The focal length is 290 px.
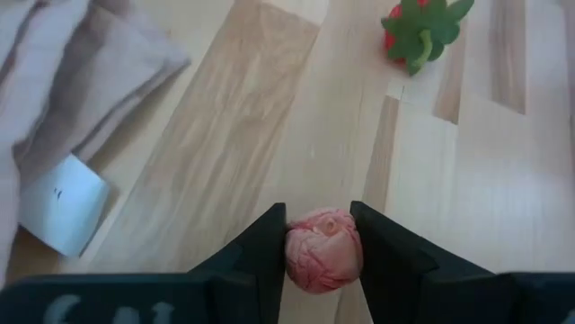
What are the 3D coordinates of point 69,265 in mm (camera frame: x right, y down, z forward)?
(-75, 34, 98)

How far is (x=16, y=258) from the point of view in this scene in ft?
0.313

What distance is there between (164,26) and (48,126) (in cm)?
7.0

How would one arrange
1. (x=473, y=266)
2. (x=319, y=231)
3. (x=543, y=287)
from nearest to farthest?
(x=543, y=287) → (x=473, y=266) → (x=319, y=231)

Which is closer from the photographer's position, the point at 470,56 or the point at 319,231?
the point at 319,231

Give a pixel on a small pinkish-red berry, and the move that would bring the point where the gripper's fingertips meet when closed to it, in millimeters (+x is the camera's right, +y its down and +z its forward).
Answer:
(324, 261), offset (0, 9, -26)

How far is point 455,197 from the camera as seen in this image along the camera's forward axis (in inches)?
5.54

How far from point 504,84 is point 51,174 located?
22.9 centimetres

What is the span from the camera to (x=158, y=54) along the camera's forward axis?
0.121 metres

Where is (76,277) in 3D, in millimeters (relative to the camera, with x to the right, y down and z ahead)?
(-27, 14, 36)

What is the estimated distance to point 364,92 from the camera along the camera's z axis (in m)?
0.149

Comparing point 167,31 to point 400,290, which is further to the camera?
point 167,31

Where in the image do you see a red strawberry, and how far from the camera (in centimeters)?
(418, 26), 13.9 centimeters

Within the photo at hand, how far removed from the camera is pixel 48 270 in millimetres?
96

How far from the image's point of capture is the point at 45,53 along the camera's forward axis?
0.319 feet

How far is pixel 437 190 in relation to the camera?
0.140 m

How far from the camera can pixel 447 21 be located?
137 millimetres

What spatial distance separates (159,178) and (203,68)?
0.179 feet

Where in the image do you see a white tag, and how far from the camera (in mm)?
(62, 202), 95 mm

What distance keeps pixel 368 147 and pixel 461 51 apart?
9.7 centimetres
